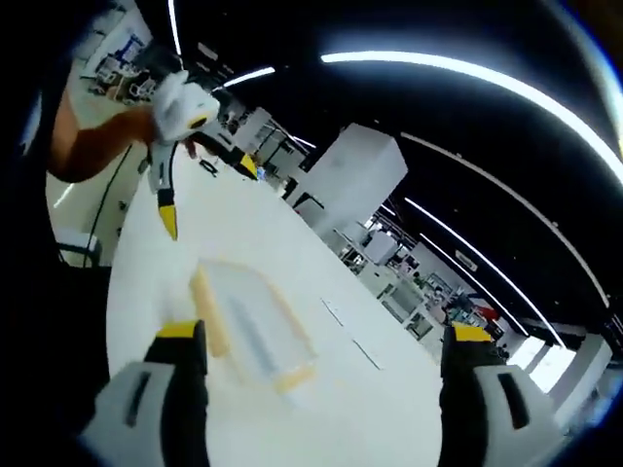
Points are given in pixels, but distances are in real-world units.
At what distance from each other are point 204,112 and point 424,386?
884mm

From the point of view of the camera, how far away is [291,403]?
22.4 cm

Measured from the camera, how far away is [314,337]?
1.388 feet

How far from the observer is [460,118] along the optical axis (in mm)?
1705

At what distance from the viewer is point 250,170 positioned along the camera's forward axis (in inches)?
11.57

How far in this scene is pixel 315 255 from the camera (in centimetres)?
102.9

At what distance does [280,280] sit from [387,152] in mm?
3238

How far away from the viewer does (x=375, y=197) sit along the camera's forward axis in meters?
3.58

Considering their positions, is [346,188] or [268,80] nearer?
[346,188]

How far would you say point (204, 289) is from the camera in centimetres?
21.1

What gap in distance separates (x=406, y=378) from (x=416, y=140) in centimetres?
323.7

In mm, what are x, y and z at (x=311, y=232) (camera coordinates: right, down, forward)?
(-79, -30, 1448)

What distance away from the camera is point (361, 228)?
297.3 centimetres

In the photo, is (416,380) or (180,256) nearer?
(180,256)

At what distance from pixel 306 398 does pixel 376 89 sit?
3.28m

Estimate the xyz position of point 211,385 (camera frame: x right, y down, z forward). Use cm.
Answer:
(-13.4, 18.1, 17.2)

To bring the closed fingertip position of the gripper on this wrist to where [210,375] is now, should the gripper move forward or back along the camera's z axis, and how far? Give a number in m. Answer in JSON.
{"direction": "forward", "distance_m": 0.057}

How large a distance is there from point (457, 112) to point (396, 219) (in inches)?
145.73

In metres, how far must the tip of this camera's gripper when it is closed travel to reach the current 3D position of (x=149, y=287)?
0.28

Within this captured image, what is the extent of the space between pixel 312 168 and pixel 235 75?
13.282 feet

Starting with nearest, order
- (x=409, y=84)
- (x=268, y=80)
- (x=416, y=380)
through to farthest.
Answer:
(x=416, y=380) → (x=409, y=84) → (x=268, y=80)

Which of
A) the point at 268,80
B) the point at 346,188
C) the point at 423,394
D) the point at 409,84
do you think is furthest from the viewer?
the point at 268,80

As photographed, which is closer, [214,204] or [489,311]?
[214,204]

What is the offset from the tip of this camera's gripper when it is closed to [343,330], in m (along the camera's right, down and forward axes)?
(0.048, 0.212, 0.412)

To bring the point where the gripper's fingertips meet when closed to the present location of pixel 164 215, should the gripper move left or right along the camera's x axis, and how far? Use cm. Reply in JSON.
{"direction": "left", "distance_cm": 20.4}

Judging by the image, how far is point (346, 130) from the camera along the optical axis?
141.77 inches

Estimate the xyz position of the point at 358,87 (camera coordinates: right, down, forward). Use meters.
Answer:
(0.564, -2.319, 2.538)
